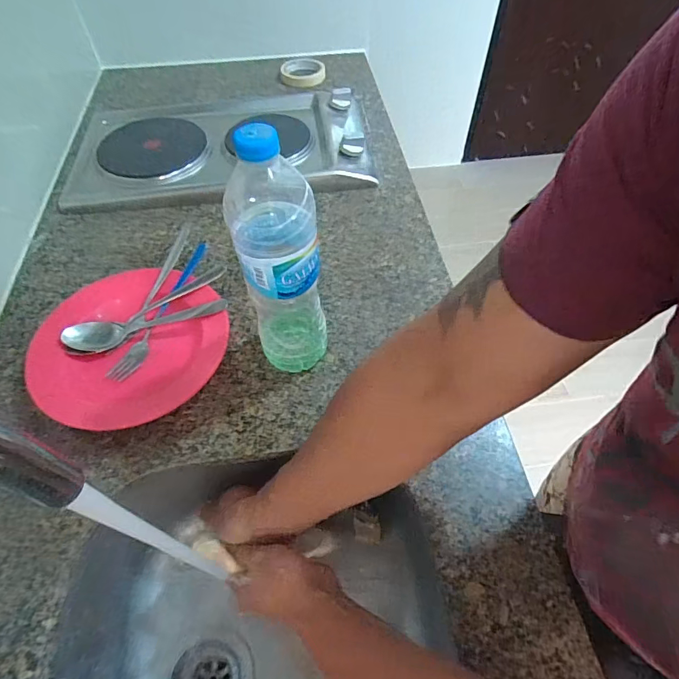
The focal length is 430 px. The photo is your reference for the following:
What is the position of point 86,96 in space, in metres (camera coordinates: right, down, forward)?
(-0.486, -0.469, 0.829)

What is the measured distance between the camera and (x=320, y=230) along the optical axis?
645mm

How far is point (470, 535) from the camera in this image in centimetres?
40.2

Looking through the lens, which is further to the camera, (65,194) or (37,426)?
(65,194)

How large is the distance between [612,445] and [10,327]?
2.156 ft

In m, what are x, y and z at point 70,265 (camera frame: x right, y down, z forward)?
(-0.374, -0.103, 0.598)

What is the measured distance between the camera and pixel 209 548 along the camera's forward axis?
462 millimetres

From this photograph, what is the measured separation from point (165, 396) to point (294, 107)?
612 millimetres

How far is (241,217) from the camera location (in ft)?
1.084

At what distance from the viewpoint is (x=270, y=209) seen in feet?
1.088

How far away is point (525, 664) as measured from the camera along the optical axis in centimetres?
34.4

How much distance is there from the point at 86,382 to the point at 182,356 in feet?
0.334

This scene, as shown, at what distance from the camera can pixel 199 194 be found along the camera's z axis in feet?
2.213

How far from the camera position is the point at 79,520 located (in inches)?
16.12

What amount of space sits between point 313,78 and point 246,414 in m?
0.747

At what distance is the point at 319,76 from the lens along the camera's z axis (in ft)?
2.919

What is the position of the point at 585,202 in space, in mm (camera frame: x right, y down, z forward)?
(115, -64, 202)

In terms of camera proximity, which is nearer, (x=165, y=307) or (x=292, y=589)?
(x=292, y=589)

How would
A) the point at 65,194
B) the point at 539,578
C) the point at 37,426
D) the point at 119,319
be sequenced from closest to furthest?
the point at 539,578, the point at 37,426, the point at 119,319, the point at 65,194

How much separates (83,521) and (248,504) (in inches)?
6.18

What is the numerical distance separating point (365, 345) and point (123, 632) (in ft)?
1.454

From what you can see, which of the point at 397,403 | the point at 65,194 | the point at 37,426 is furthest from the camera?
the point at 65,194

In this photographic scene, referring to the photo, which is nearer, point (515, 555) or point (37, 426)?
point (515, 555)
